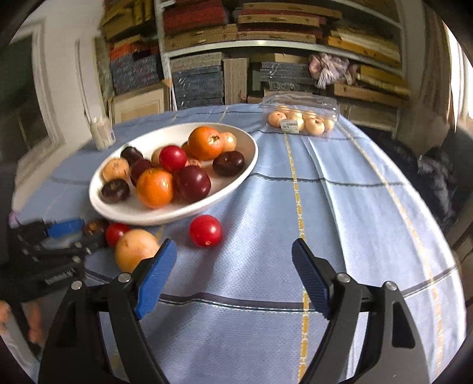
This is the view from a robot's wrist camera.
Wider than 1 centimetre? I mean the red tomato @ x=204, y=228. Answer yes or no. yes
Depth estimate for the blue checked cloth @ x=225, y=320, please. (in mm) 116
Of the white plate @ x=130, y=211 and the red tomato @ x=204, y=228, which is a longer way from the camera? white plate
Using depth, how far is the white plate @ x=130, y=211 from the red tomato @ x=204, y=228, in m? 0.111
